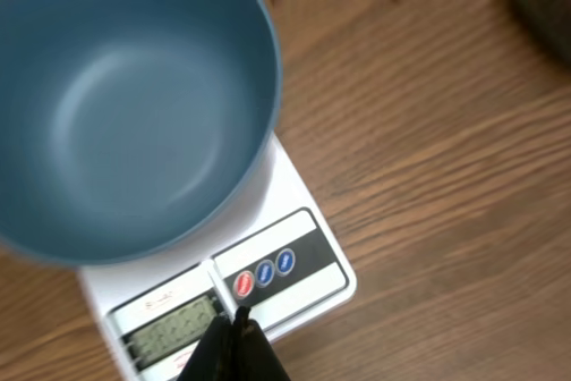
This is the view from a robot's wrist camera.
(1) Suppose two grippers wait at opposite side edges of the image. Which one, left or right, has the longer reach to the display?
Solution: Right
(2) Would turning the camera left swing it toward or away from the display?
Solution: Toward
